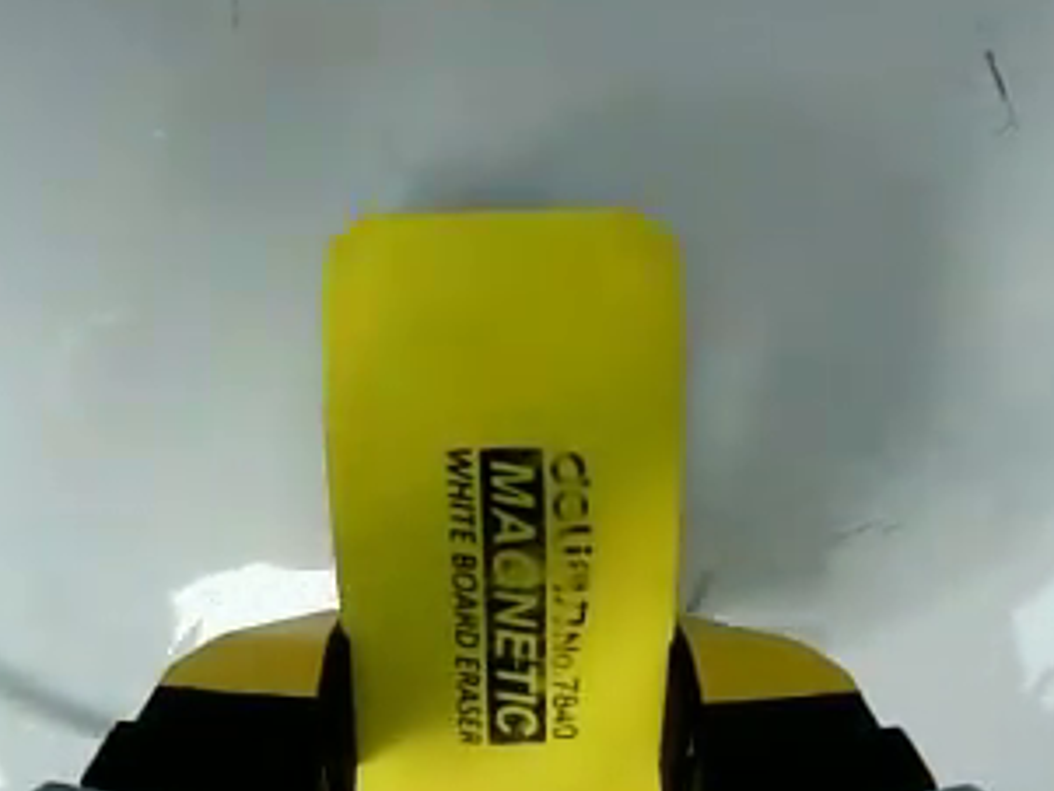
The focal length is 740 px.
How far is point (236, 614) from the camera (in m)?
0.13
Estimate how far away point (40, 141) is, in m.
0.13
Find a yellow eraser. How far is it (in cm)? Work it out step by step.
Position in the image: (502, 344)
Edge pixels: (337, 549), (677, 549)
Size in pixels = 677 - 337 = 340 px
True size ~ 4.4 cm
Distance from the camera = focal length * true size / size in pixels = 740 * 4.4 / 340 = 9.6 cm
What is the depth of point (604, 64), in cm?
13.1
